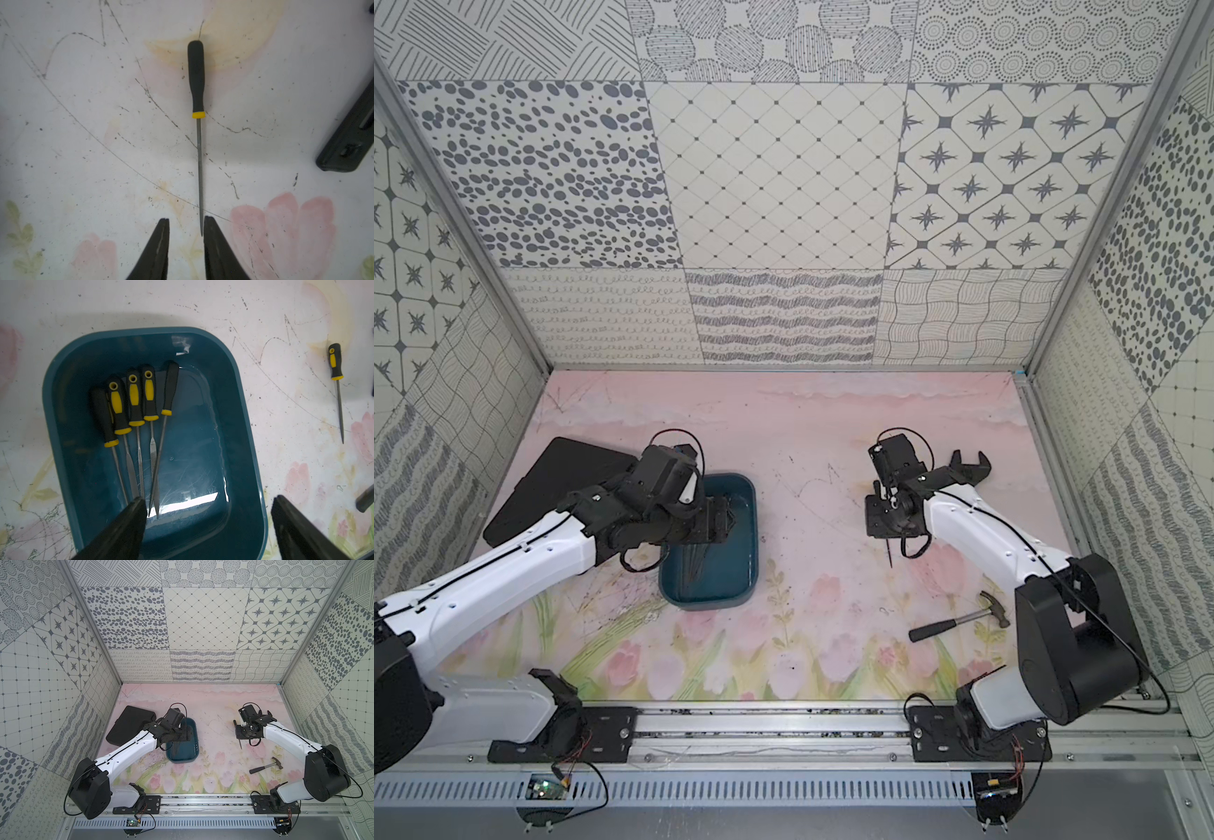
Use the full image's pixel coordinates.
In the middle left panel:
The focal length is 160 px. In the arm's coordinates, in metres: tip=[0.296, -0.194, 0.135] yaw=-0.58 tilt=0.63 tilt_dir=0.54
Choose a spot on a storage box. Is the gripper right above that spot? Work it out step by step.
Storage box: at (63, 437)
Where the gripper would land: (182, 465)
Offset right in the picture ≈ -0.102 m
Offset up in the picture ≈ 0.037 m
Picture right, in the arm's axes = (cos(yaw), sin(yaw)) = (cos(-0.58), sin(-0.58)) = (0.836, -0.548)
Picture up, in the arm's axes = (-sin(yaw), cos(yaw)) = (0.548, 0.836)
Move = offset right × picture right + offset up × picture up = -0.102 × (0.836, -0.548) + 0.037 × (0.548, 0.836) = (-0.065, 0.087) m
New position = tip + move = (0.296, -0.194) + (-0.065, 0.087) = (0.231, -0.107) m
Length of the move = √((-0.065)² + 0.087²) = 0.109 m
Lined up (within 0.02 m)? 0.109 ≥ 0.02, so no
